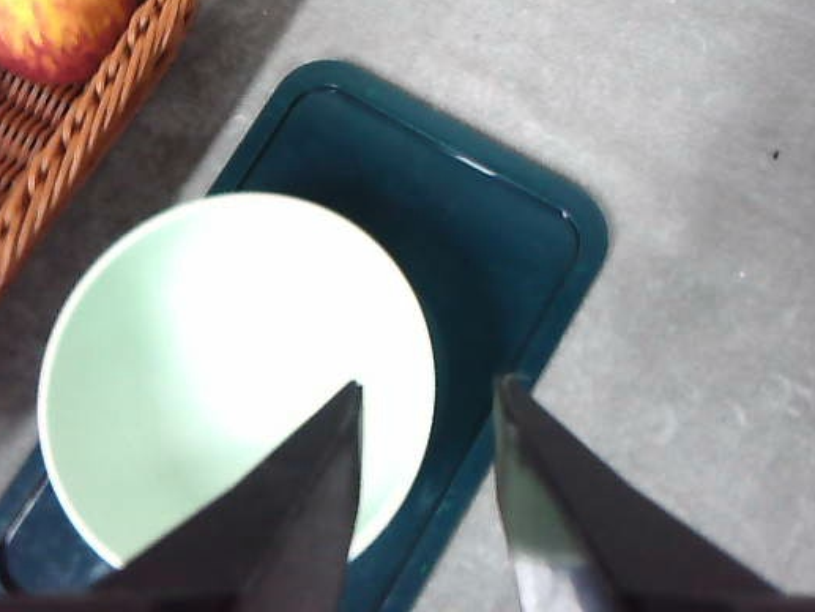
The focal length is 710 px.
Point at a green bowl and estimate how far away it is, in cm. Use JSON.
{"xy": [221, 320], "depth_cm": 29.9}
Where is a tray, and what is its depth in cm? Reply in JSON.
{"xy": [498, 242], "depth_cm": 30.3}
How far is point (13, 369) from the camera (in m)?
0.308
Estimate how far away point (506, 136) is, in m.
0.314
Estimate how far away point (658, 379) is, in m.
0.292
